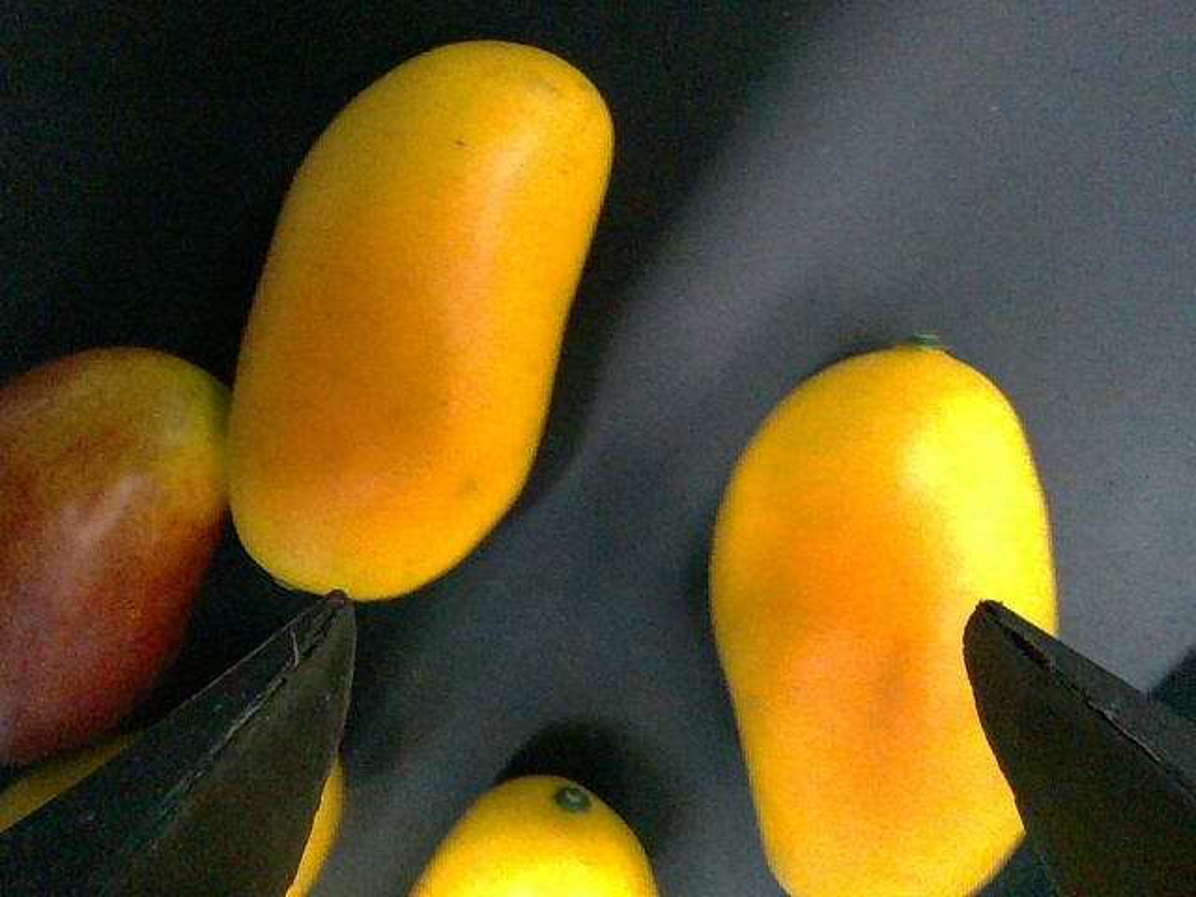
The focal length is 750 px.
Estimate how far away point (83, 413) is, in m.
0.147
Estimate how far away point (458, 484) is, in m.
0.134
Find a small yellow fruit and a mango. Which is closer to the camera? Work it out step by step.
Small yellow fruit: pixel (537, 836), depth ~ 15.8 cm
Mango: pixel (882, 509), depth ~ 12.0 cm
Comparison: 12.0 < 15.8
Closer to the camera: mango
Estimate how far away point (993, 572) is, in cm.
11.8
